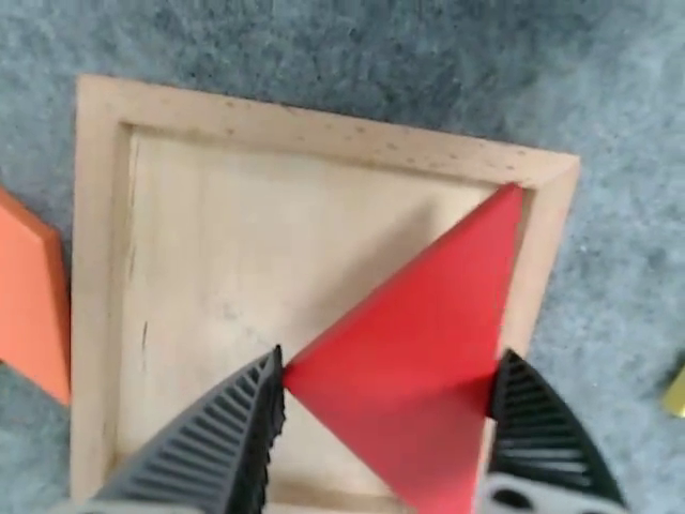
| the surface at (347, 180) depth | 12.5 centimeters. |
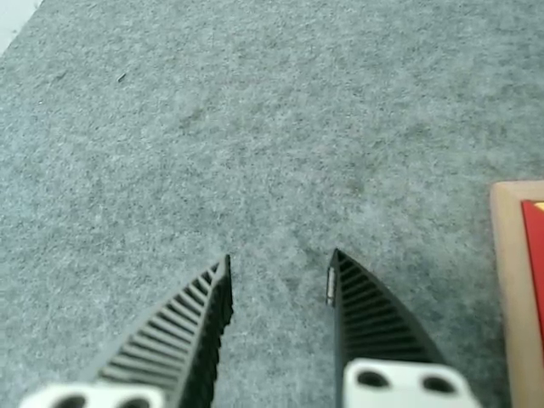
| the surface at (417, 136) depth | 18.4 centimeters. |
